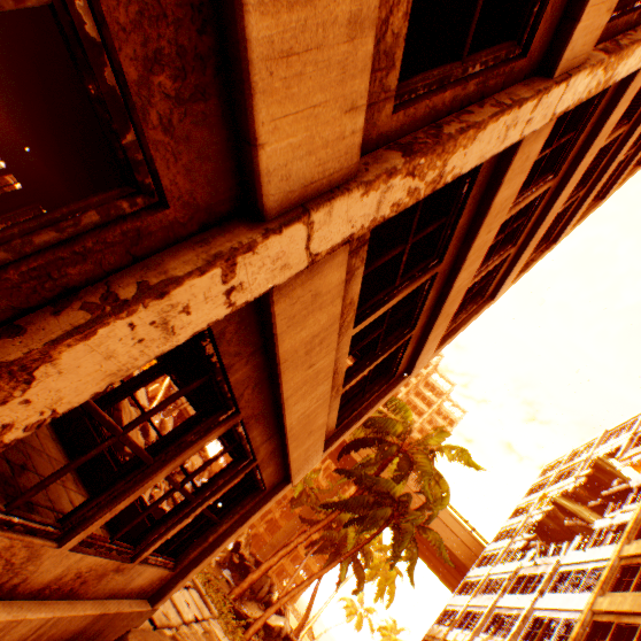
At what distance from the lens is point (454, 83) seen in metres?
2.55

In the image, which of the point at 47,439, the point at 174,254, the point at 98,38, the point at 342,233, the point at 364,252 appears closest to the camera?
the point at 98,38

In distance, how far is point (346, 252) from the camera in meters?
2.57

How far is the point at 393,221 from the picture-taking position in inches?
226

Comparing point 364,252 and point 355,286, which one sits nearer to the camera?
point 364,252

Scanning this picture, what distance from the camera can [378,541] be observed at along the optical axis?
43.2 meters

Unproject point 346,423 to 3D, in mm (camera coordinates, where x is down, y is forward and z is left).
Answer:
(1842, 6439, -469)

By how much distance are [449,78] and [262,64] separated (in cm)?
169

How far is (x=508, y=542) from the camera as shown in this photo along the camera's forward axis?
29.8 meters

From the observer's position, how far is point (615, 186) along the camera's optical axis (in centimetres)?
1089

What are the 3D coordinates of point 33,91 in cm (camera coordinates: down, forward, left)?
(-349, 591, 437)

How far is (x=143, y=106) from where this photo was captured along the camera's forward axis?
4.31 feet

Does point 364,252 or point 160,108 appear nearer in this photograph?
point 160,108

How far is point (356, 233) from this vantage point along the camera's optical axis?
7.83 ft

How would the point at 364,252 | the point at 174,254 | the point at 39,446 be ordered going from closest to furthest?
the point at 174,254 → the point at 364,252 → the point at 39,446

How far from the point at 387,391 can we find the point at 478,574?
3330 centimetres

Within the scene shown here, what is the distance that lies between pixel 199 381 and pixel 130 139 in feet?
5.63

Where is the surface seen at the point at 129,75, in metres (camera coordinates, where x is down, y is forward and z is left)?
(-0.78, 1.23, 0.61)

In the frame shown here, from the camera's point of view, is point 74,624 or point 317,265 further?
point 74,624

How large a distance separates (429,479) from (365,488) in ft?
8.84

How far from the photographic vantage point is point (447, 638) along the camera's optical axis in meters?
25.3

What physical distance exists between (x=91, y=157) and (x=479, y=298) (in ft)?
24.6

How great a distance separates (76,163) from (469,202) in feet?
21.1
